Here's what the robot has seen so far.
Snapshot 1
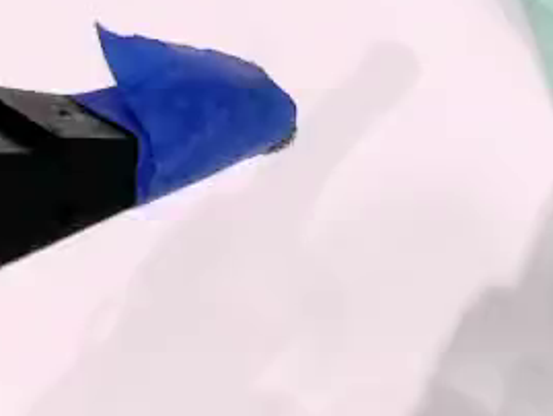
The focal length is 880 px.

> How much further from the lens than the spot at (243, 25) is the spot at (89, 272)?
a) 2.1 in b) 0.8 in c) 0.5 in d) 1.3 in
d
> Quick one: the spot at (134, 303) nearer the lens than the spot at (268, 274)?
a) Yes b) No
b
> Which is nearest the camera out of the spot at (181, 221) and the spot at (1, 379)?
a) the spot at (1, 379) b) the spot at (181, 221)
b
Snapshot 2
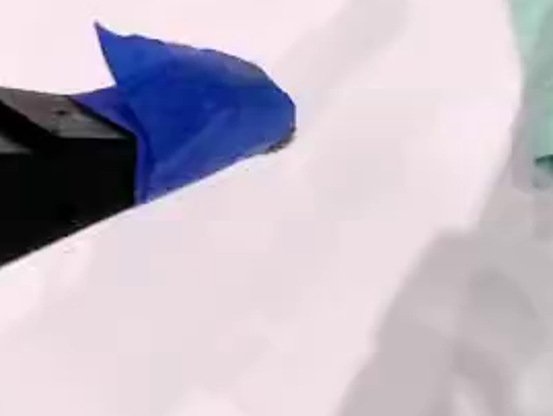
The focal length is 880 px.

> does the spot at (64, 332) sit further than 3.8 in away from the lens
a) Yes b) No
a
